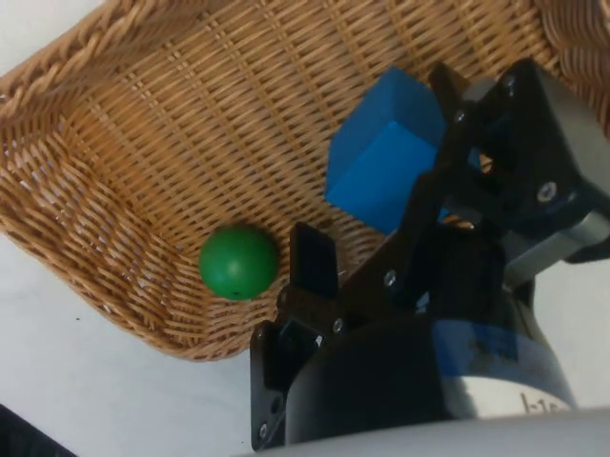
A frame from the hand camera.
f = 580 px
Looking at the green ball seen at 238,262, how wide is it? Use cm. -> 4.5 cm
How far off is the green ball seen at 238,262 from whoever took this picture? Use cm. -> 31.2 cm
